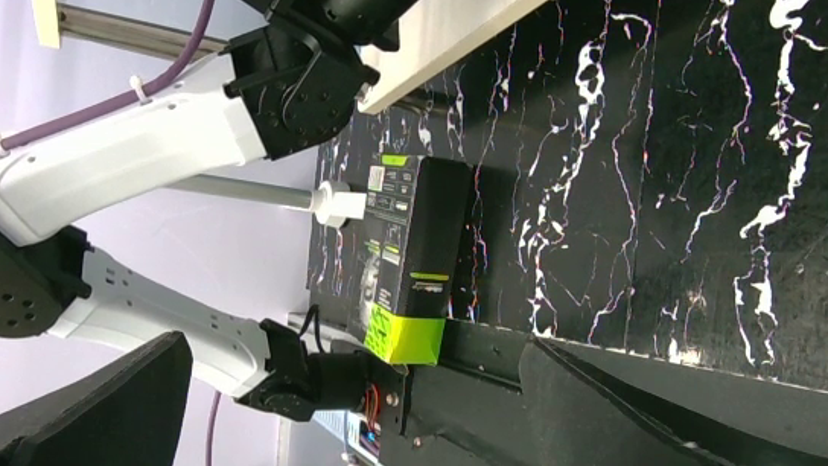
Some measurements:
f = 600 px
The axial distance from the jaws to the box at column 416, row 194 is 11.5 in.
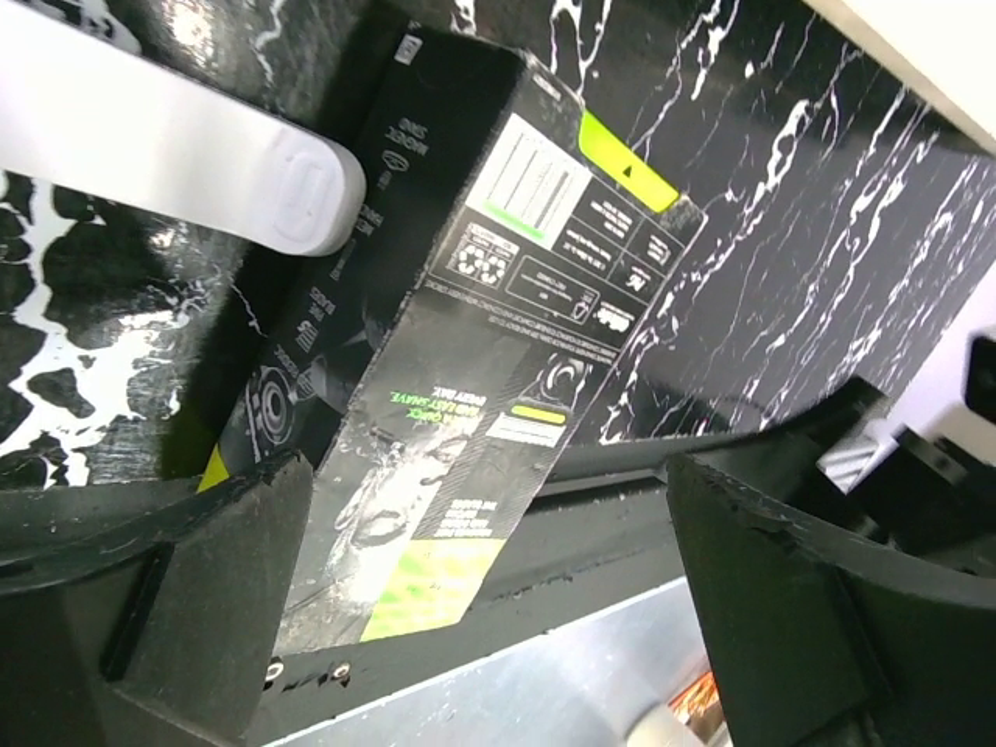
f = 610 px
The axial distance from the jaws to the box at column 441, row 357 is 1.0 in.
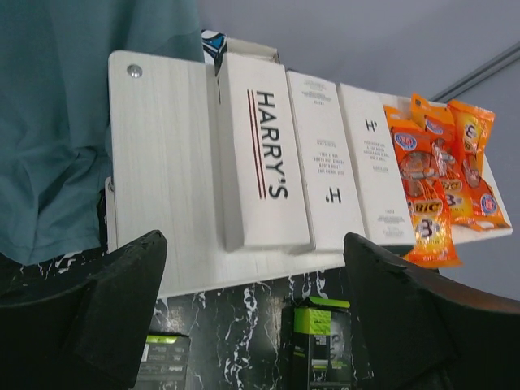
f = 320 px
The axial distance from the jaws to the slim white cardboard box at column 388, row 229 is 3.1 in.
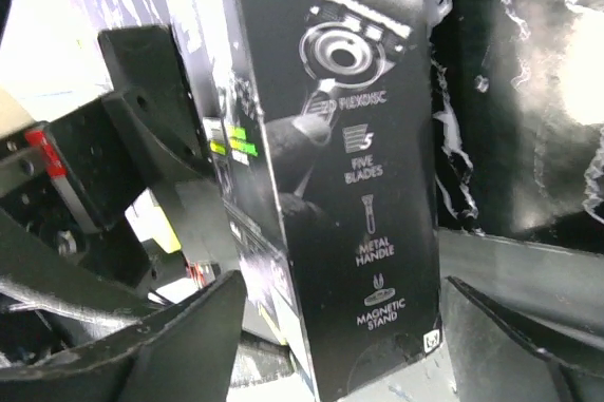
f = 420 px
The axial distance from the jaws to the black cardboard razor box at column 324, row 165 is 0.3 in.
